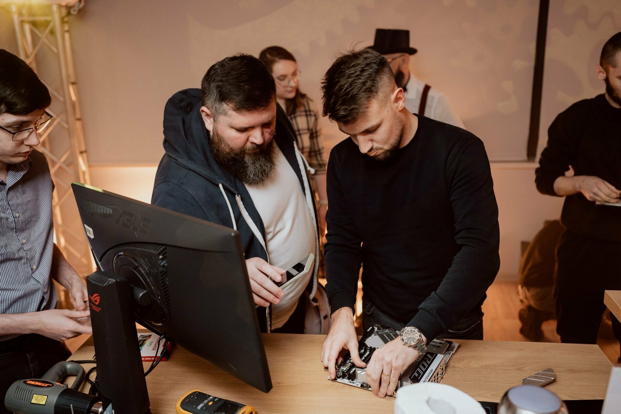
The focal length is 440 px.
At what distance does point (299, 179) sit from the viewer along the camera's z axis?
175 cm

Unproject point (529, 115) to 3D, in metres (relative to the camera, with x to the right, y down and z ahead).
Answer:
(1.86, -0.77, 3.72)

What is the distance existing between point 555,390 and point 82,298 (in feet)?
4.76

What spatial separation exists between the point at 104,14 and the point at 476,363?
4.11 meters

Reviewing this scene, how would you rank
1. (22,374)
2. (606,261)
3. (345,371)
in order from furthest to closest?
(606,261) > (22,374) > (345,371)

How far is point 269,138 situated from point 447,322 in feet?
2.77

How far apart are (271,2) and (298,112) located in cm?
112

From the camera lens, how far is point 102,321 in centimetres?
91

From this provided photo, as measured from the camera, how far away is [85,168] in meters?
4.11

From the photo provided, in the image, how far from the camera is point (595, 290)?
2.20m

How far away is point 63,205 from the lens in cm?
422

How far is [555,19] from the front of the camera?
11.5 feet

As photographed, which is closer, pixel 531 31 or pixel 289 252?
pixel 289 252

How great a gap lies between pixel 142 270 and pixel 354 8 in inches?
131

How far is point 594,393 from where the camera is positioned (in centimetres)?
108

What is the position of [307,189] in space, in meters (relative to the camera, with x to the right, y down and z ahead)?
(-0.01, -0.07, 1.74)

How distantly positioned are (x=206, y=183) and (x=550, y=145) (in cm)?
176

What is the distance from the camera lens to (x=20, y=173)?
1.46 meters

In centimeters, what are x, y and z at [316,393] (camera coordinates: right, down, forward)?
(1, 48, 112)

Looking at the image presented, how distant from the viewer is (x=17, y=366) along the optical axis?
1409 millimetres

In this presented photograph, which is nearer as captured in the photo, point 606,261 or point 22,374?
point 22,374

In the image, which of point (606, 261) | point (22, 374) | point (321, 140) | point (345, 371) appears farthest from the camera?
point (321, 140)

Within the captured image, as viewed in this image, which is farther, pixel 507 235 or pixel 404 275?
pixel 507 235
